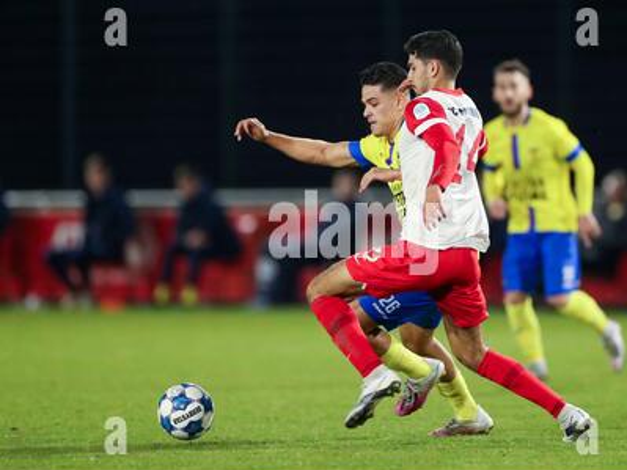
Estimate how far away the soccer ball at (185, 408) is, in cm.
843.8
